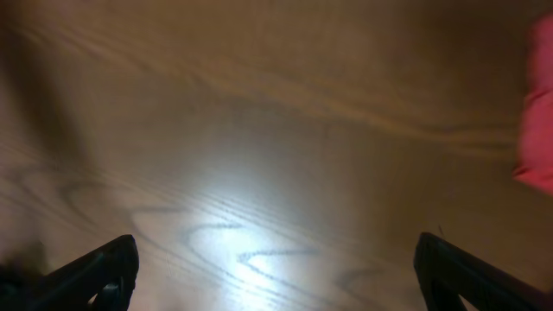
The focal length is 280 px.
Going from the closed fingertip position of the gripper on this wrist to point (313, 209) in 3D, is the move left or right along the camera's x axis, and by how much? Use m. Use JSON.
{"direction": "right", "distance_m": 0.054}

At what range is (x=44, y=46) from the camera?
42.8 centimetres

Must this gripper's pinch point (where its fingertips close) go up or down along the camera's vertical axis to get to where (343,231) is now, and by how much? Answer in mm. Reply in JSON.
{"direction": "down", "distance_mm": 71}

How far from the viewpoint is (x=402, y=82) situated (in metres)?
0.354

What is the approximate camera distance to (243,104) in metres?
0.388

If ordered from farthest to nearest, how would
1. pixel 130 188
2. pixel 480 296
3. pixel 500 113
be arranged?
pixel 130 188 > pixel 500 113 > pixel 480 296

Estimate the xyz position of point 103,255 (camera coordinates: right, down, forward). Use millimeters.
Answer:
(-49, 29, 79)

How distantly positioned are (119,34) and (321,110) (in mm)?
315

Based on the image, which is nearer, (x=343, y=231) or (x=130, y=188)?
(x=343, y=231)

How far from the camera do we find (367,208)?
1.222 ft

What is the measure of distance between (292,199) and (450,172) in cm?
20.5

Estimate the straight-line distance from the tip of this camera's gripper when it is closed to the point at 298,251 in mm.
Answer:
316

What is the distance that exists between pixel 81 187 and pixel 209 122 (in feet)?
0.773

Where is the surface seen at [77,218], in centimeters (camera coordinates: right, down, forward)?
(-31.3, 10.2, 44.2)

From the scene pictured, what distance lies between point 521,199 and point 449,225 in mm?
88

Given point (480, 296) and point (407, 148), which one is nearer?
point (480, 296)

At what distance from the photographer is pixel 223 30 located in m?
0.384

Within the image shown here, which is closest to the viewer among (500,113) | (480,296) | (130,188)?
(480,296)

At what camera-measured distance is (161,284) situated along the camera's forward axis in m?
0.429

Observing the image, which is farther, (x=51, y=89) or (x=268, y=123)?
(x=51, y=89)

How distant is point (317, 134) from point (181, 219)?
0.234 metres

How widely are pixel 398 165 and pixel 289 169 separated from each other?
143 mm

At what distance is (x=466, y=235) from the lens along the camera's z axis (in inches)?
14.01

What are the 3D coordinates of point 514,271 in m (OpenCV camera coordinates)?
(0.303, 0.148, 0.350)

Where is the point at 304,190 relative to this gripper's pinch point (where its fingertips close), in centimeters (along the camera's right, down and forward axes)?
(4.2, 1.5, 28.9)

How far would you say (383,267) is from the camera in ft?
1.231

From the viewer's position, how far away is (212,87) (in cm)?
39.2
